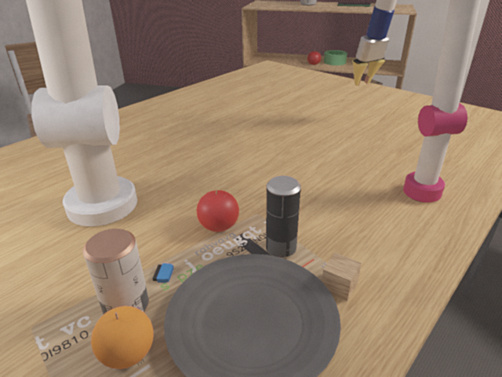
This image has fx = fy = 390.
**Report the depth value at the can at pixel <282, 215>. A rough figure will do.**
60 cm

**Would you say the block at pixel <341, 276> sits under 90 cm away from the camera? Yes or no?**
Yes

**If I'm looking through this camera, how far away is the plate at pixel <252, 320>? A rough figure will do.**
54 cm

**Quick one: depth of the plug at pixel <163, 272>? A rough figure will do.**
61 cm

